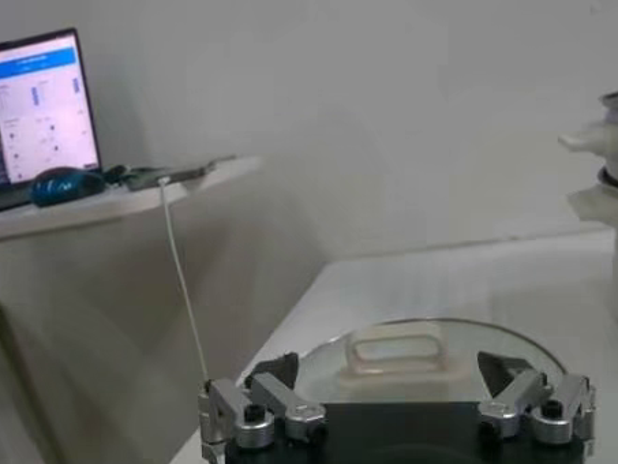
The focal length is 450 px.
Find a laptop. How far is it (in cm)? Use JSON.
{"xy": [8, 108], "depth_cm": 74.7}
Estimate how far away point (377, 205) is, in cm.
78.4
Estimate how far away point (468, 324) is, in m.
0.503
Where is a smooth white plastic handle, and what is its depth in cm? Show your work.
Location: (386, 333)
Edge pixels: (345, 352), (445, 345)
Span in pixels = sqrt((445 - 345)**2 + (352 - 345)**2) = 100 px
True span ~ 8.8 cm
Distance from the camera = focal length * true span / span in pixels = 450 * 8.8 / 100 = 39.6 cm
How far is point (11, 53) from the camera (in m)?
0.735
